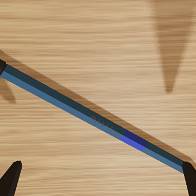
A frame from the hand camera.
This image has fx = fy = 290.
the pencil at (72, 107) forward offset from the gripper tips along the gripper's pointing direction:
0.7 inches
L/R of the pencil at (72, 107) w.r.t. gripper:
left
